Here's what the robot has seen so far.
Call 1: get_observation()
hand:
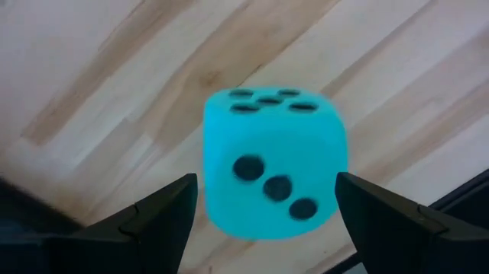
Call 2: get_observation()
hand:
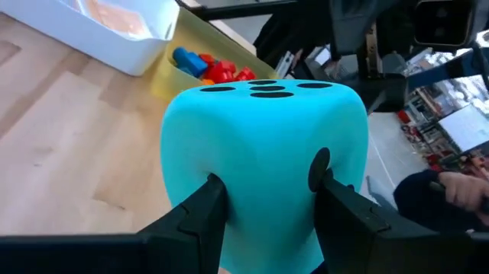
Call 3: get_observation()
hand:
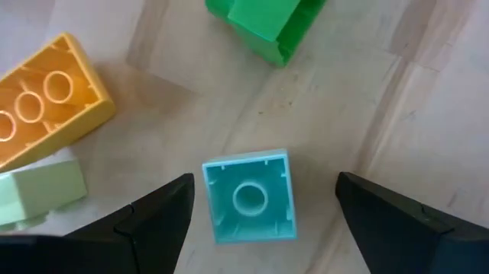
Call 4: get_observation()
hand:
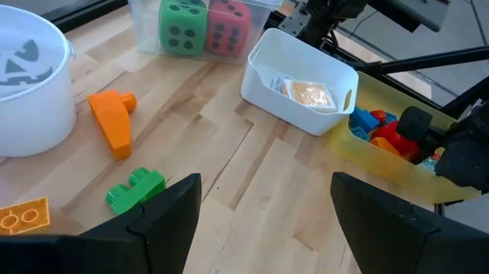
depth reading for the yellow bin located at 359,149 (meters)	0.42
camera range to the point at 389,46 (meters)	2.34
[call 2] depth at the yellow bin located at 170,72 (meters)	0.33
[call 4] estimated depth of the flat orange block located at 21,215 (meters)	0.26
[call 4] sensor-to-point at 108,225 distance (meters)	0.06
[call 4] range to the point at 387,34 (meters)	2.47
